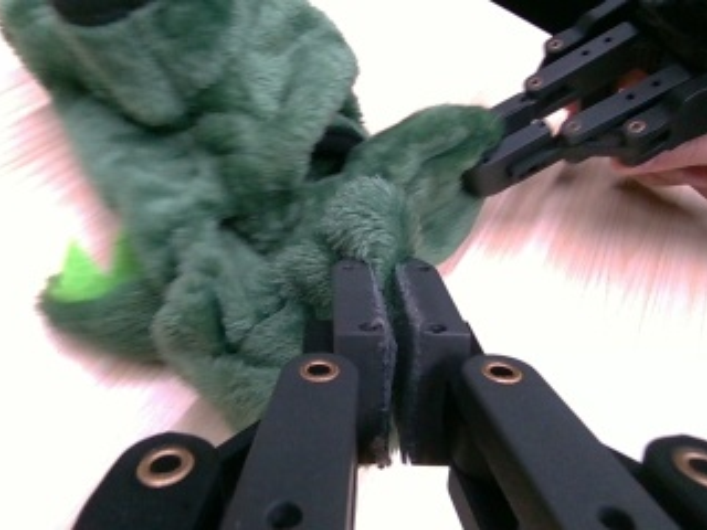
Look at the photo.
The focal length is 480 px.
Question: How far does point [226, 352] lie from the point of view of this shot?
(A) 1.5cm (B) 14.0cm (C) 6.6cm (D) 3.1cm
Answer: (B) 14.0cm

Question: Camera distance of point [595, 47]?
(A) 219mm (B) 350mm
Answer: (A) 219mm

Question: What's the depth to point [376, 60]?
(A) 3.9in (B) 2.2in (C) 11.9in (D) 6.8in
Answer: (C) 11.9in

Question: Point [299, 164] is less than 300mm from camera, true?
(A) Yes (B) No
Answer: (A) Yes

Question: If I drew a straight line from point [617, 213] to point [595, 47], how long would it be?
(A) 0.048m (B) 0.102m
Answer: (B) 0.102m

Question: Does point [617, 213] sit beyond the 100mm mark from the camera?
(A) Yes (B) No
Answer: (A) Yes

